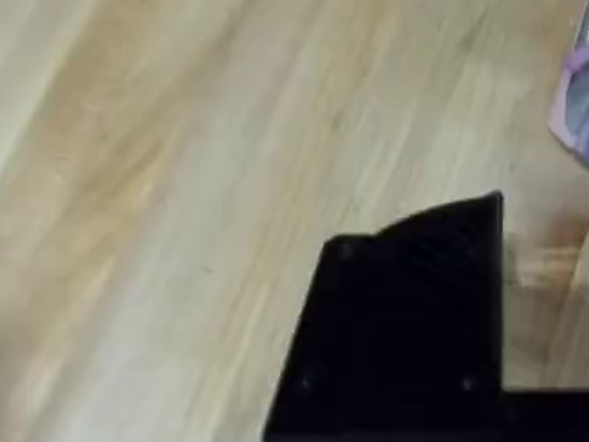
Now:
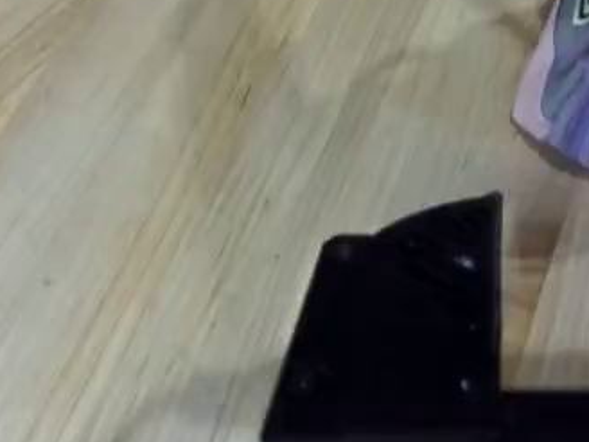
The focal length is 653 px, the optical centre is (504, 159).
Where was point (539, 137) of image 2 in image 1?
[568, 144]
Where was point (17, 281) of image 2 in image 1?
[186, 269]
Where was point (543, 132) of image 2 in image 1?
[571, 139]
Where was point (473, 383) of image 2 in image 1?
on the gripper
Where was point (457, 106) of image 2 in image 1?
[503, 120]
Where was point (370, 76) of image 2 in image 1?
[433, 98]
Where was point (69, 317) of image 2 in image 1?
[222, 295]
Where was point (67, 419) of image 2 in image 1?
[226, 368]
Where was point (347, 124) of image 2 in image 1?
[415, 140]
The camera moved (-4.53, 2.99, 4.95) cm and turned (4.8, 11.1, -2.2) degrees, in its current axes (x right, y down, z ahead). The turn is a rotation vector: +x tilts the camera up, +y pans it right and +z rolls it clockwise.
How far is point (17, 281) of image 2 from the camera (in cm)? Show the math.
Match in image 1: (186, 269)
Lens distortion: small
Corrected for the turn = (186, 269) rotated by (-4.8, -11.1, 2.2) degrees = (-4, 328)
Parallax in y = 328 - 281 = 47 px
Pixels from centre = 328 - 159 = 169 px
Depth = (focal length · move down - pixels from centre · move ahead) / parallax = (653 · 2.99 - 169 · 4.95) / 47 = (1952.47 - 836.55) / 47 = 1115.92 / 47 = 23.7 cm
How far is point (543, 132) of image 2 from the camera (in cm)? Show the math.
Match in image 1: (571, 139)
Lens distortion: small
Corrected for the turn = (571, 139) rotated by (-4.8, -11.1, 2.2) degrees = (444, 194)
Parallax in x = 444 - 543 = -99 px
Pixels from centre = 444 - 504 = -60 px
Depth = (focal length · move right - pixels from centre · move ahead) / parallax = (653 · (-4.53) - (-60) · 4.95) / (-99) = (-2958.09 - (-297)) / (-99) = -2661.09 / (-99) = 26.9 cm
